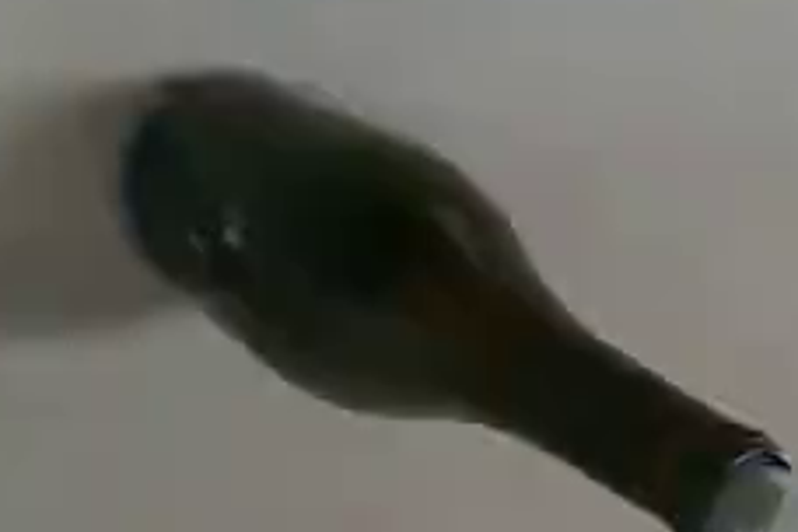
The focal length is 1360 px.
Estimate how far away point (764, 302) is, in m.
0.703
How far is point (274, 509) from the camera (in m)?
0.572
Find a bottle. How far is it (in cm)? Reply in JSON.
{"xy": [337, 243], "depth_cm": 38.5}
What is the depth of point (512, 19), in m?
0.559
